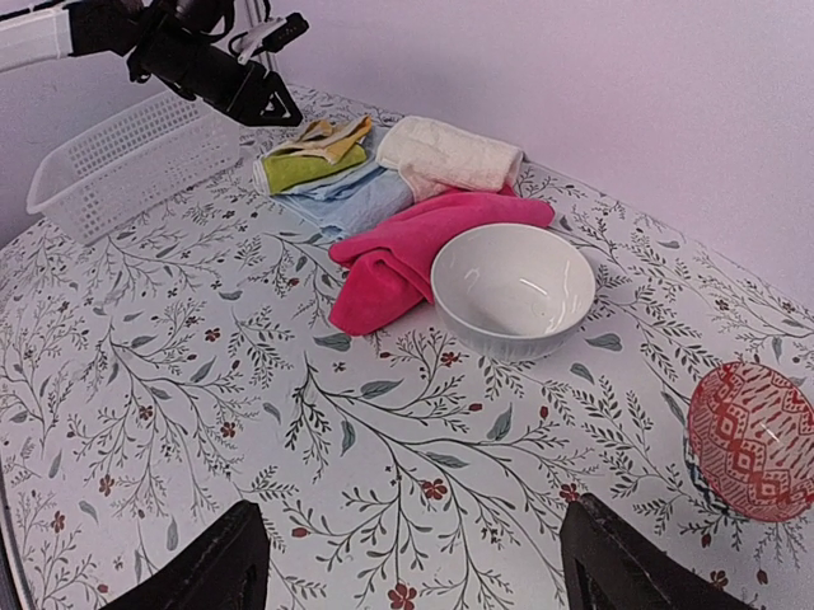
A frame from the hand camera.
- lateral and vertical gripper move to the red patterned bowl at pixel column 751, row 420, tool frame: right 25.4 cm, down 9.6 cm
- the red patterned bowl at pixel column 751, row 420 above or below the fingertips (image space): above
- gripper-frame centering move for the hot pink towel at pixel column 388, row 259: left 1.6 cm, down 2.1 cm
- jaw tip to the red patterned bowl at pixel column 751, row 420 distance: 29.7 cm
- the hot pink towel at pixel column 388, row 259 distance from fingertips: 24.5 cm
